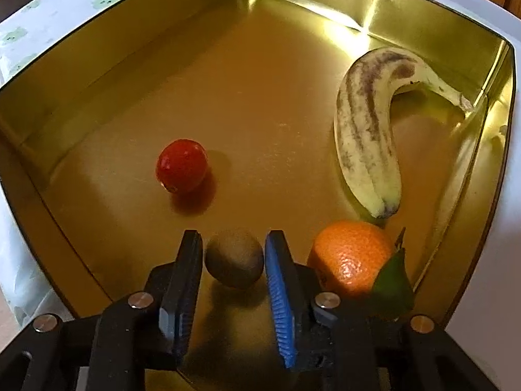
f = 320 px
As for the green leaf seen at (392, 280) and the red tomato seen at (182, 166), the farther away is the red tomato.
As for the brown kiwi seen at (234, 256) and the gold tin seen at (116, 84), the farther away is the gold tin.
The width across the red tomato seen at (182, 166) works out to 3 centimeters.
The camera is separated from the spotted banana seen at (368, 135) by 15 centimeters.
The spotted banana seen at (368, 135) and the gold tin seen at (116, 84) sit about 20 centimeters from each other.
